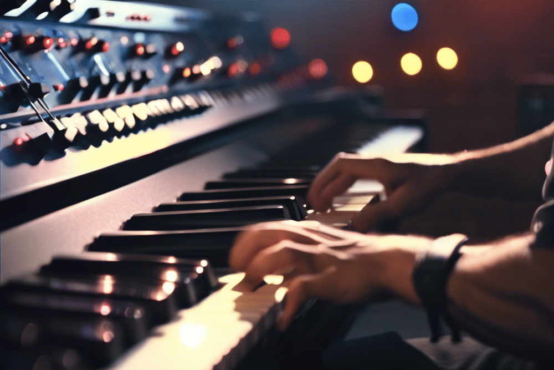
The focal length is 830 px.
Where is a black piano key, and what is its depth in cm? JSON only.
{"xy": [206, 218], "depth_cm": 51.5}
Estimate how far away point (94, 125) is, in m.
0.522
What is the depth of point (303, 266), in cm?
45.6
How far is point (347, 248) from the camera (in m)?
0.463
